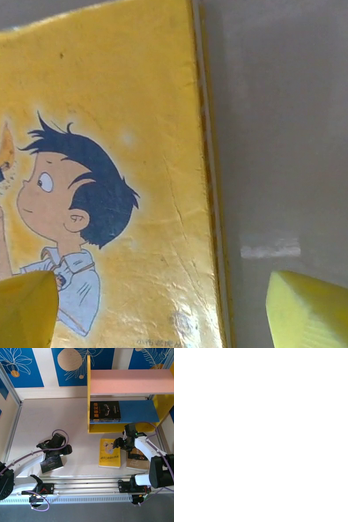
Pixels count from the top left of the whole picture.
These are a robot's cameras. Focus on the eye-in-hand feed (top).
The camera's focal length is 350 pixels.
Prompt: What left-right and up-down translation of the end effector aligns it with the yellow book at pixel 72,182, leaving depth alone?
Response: left by 31 mm / up by 13 mm

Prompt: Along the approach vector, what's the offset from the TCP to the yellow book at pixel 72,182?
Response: roughly 35 mm

